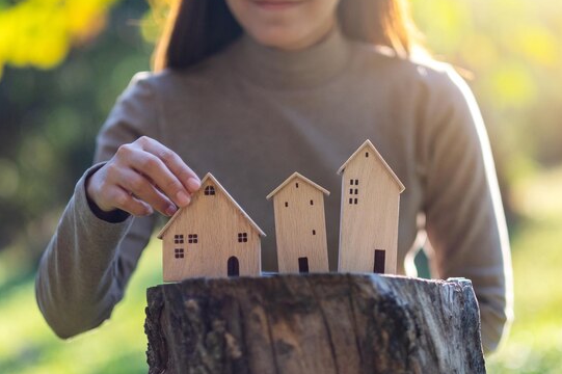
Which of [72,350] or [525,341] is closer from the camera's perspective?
[525,341]

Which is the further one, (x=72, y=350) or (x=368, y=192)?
(x=72, y=350)

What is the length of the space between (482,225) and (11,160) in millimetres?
14445

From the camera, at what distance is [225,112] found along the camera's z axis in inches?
132

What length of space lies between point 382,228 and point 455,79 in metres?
1.23

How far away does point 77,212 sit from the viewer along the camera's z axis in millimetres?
2625

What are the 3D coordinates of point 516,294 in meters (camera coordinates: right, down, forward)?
(2.07, 0.95, 8.83)

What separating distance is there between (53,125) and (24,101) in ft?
2.10

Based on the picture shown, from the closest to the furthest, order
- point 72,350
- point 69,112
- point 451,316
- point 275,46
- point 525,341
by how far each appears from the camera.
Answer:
1. point 451,316
2. point 275,46
3. point 525,341
4. point 72,350
5. point 69,112

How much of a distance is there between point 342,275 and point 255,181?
1.11 m

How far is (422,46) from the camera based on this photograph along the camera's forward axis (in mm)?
3739

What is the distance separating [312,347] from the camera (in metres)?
2.21

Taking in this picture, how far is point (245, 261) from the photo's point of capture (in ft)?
7.76

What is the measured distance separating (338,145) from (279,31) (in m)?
0.44

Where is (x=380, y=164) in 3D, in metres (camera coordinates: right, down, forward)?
(0.24, -0.05, 2.42)

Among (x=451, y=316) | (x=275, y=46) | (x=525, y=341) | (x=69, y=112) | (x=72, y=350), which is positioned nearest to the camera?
(x=451, y=316)

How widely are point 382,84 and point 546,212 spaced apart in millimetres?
11339

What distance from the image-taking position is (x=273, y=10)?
311 cm

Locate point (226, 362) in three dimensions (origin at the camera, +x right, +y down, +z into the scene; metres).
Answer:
(-0.12, 0.38, 2.20)

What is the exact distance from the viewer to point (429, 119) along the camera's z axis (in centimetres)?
337

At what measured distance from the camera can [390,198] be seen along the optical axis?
7.98 feet

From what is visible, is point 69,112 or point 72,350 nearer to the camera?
point 72,350

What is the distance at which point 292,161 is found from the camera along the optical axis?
3.30 meters
